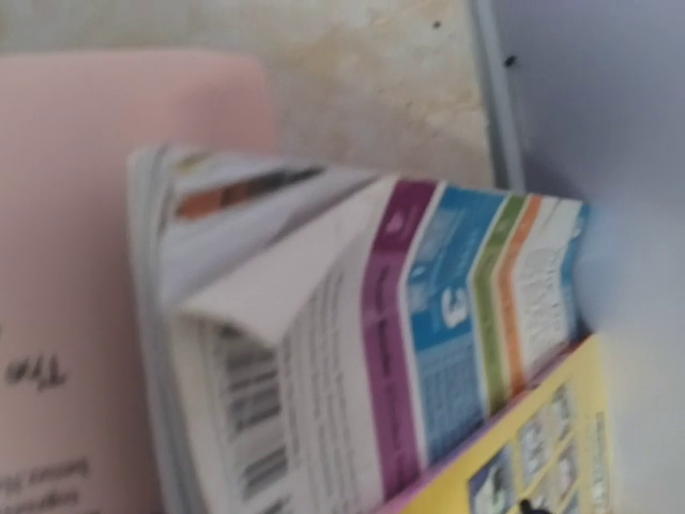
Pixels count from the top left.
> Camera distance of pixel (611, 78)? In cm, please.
22.3 centimeters
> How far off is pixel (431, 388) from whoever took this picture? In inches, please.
5.3 inches
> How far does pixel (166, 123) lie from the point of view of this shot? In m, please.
0.097 meters
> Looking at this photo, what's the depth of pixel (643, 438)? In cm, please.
23.4 centimeters
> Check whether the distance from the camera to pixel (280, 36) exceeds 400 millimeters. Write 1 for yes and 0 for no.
0
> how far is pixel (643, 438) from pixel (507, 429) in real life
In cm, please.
12.7 centimeters
